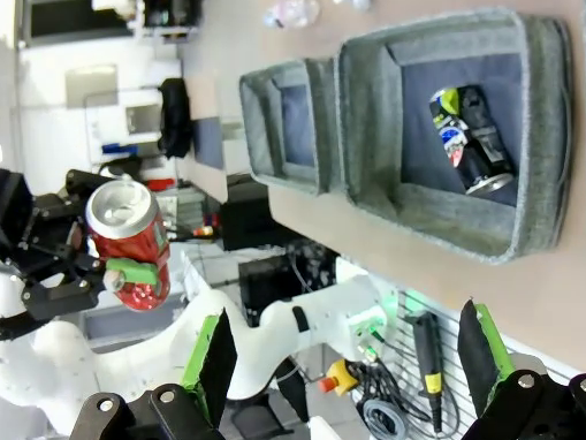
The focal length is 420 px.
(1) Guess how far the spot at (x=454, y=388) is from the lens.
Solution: around 71.8 centimeters
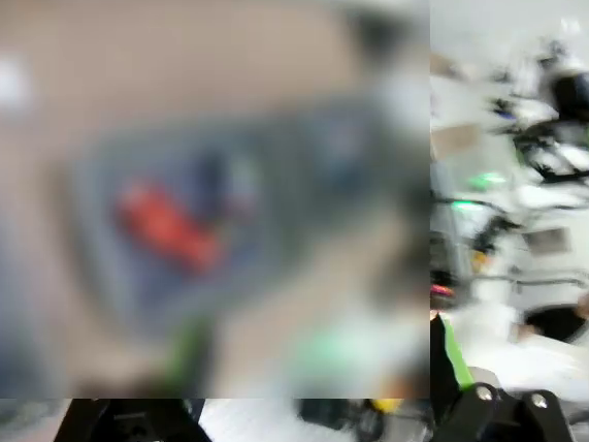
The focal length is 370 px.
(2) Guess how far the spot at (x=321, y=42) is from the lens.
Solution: around 77.1 centimeters
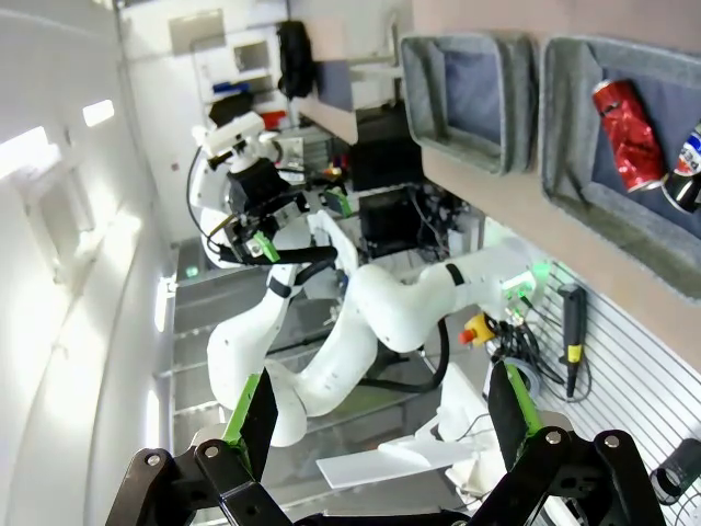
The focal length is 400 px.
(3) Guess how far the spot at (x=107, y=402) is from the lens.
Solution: around 232.7 centimeters
